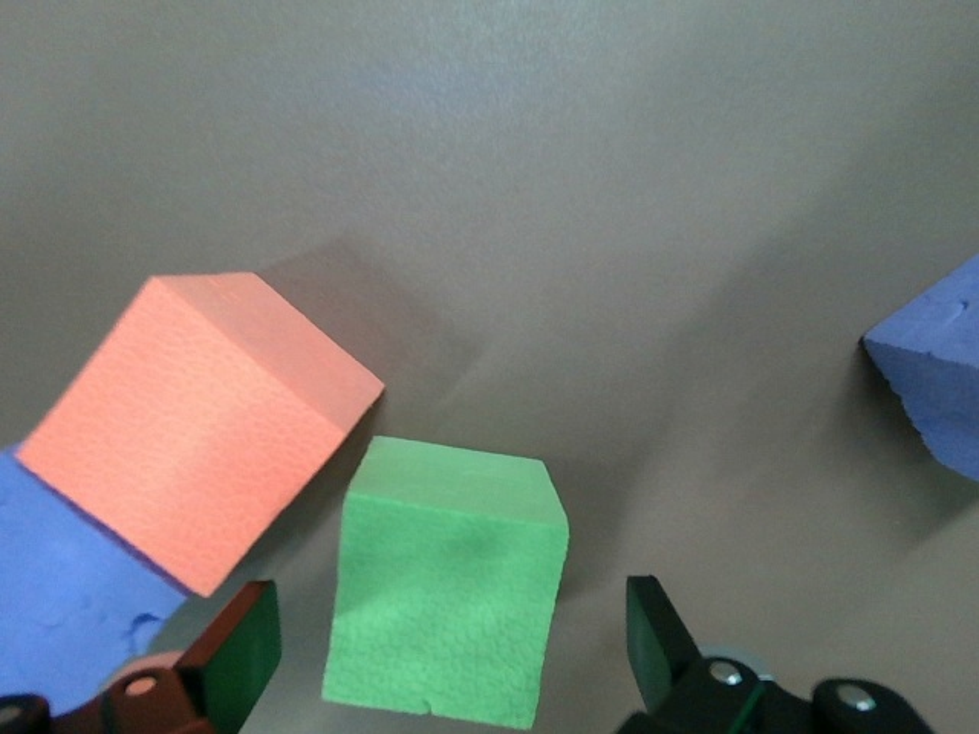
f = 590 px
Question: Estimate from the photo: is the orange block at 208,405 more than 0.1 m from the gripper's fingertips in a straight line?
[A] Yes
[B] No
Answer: B

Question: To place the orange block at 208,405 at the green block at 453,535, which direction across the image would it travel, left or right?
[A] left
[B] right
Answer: B

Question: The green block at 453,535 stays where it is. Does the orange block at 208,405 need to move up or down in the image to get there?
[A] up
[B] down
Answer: B

